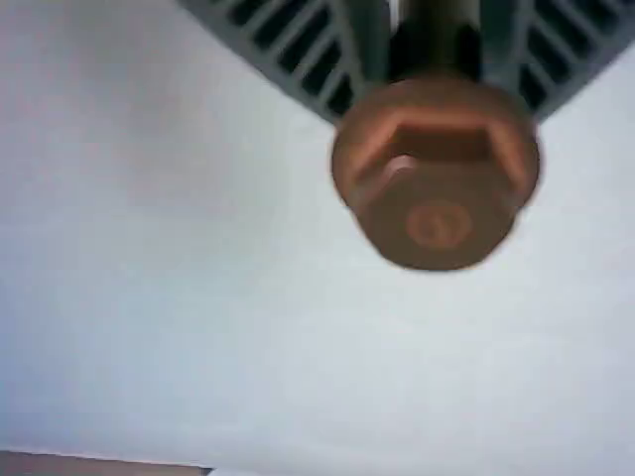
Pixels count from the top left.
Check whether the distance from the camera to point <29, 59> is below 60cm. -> Yes.
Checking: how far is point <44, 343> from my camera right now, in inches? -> 11in.
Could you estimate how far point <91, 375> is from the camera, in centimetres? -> 27cm.
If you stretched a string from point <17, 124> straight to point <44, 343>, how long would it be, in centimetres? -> 14cm.
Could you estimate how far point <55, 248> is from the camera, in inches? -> 11in.
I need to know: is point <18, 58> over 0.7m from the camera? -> No.
